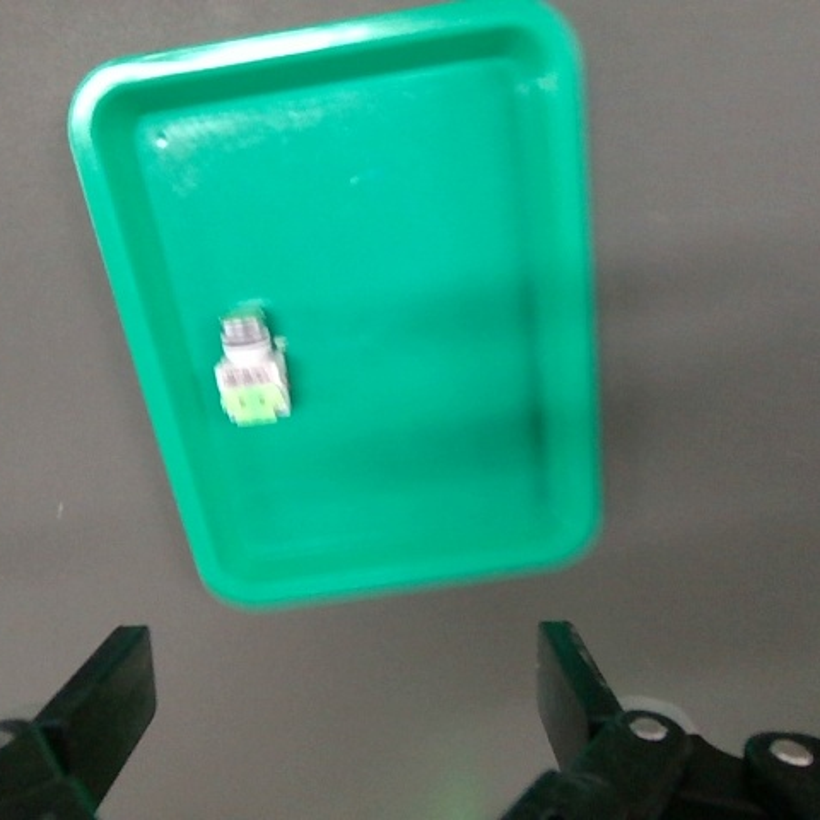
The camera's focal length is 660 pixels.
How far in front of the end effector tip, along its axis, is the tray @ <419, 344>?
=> 25.7 cm
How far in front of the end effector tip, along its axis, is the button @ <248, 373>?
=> 22.6 cm
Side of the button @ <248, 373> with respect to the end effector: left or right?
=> Left
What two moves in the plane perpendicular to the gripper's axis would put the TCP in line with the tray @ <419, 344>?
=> Right by 2.8 cm, up by 8.5 cm
